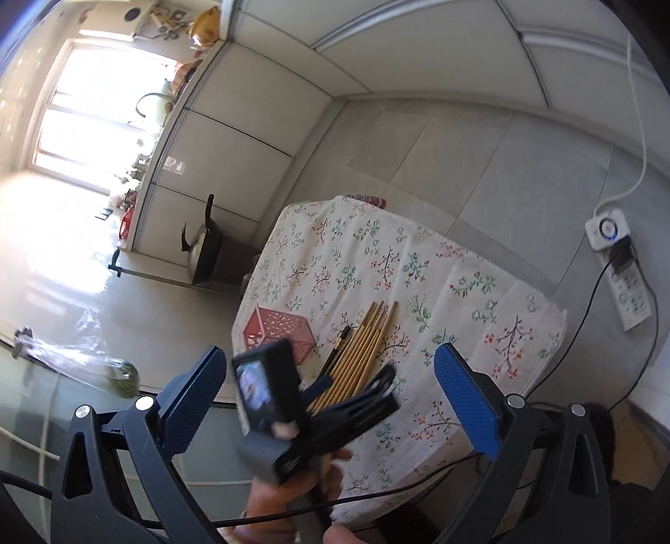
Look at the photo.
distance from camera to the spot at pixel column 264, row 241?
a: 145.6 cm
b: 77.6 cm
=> a
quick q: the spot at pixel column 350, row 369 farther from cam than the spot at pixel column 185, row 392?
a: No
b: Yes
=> b
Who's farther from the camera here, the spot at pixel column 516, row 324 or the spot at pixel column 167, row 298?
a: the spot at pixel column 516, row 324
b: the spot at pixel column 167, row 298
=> b
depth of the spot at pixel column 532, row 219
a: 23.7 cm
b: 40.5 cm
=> b
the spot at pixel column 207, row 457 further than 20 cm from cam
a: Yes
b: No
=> a
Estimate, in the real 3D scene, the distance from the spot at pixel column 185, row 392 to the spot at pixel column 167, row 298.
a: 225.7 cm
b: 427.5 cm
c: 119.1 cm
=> c
